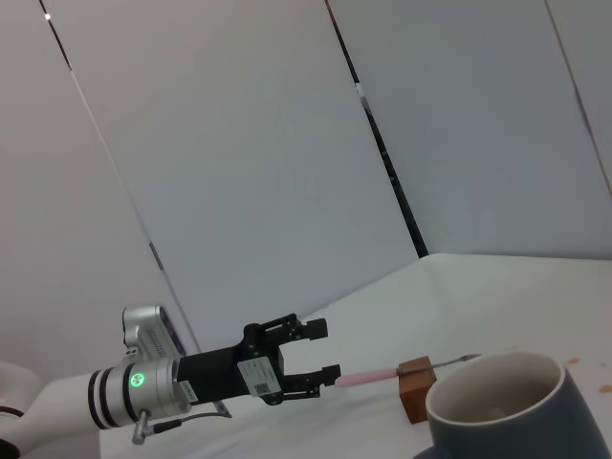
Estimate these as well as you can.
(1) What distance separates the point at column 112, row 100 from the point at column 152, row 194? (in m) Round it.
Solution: Approx. 0.14 m
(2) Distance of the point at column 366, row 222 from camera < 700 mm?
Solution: Nope
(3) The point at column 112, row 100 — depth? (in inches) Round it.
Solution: Approx. 32 in
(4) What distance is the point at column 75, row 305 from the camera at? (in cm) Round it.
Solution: Approx. 80 cm
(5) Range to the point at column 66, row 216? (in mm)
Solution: Approx. 795 mm
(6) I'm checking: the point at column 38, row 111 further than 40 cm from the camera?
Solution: Yep
